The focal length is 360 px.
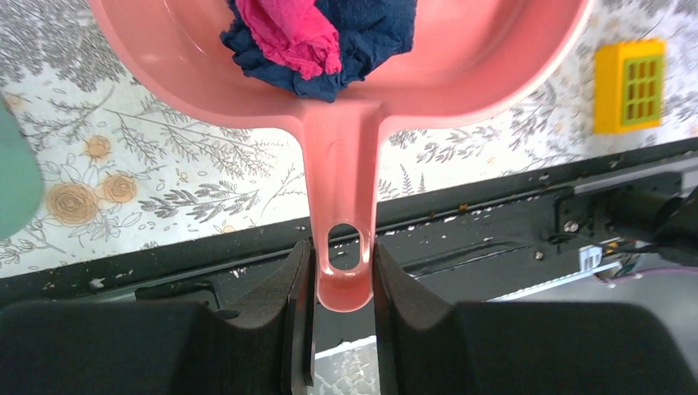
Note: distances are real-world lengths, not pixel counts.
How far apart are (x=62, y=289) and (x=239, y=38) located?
0.36 m

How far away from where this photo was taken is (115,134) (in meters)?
0.31

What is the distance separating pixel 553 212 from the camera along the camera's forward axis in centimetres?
44.2

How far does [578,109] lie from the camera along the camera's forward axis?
0.42 m

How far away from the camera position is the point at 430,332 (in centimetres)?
4.4

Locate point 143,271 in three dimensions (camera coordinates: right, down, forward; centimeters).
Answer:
(-21.0, 7.1, 35.6)

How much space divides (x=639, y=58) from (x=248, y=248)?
1.557 feet

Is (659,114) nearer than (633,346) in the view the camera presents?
No

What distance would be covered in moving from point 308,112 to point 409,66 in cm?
4.3

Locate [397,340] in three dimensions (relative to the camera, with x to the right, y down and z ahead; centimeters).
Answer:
(0.9, 2.7, 6.8)

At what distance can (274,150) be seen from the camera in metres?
0.35

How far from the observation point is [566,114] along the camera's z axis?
0.42m

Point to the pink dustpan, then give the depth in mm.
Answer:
(339, 164), 119 mm

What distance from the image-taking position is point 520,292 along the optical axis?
45.3 cm

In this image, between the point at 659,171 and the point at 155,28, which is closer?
the point at 155,28

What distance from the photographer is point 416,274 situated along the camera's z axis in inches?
16.15

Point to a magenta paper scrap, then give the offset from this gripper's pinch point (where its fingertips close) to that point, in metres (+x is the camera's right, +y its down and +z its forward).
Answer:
[295, 36], offset (-0.014, -0.065, -0.050)
